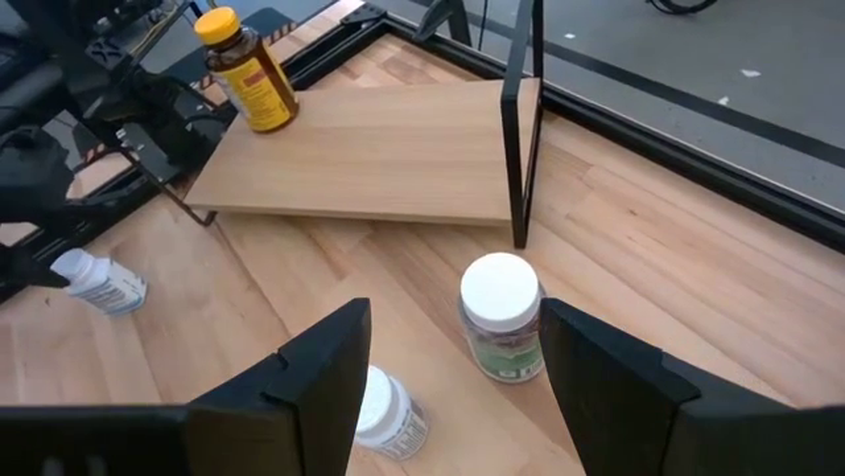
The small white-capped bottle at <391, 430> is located 20 cm from the end effector's fingertips.
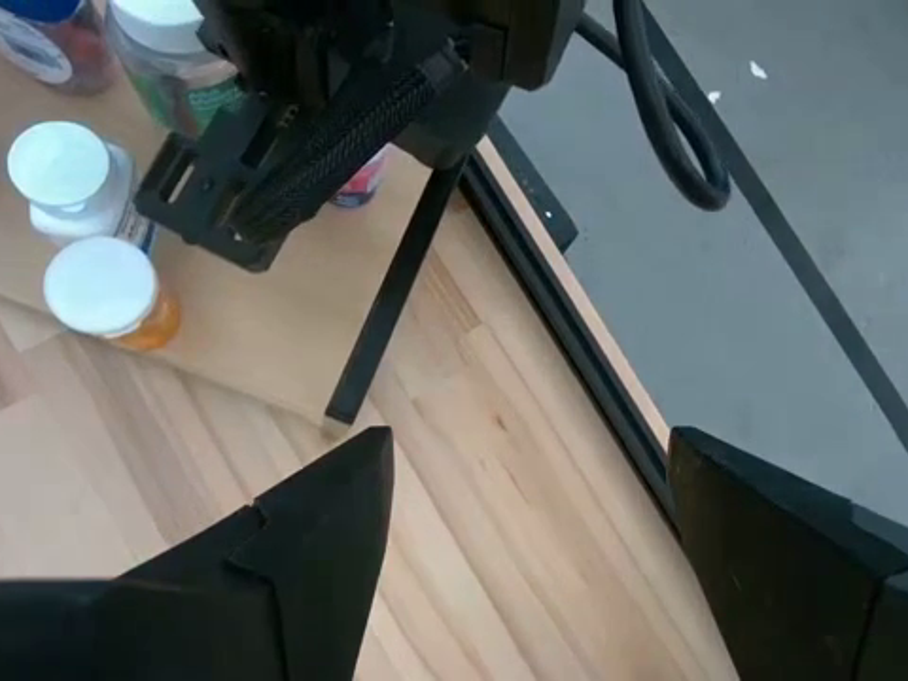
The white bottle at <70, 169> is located 26 cm from the end effector's fingertips.
